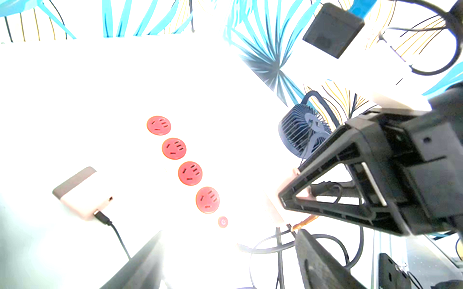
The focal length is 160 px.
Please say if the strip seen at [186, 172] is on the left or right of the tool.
Left
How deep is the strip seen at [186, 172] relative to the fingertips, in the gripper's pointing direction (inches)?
Approx. 5.2 inches
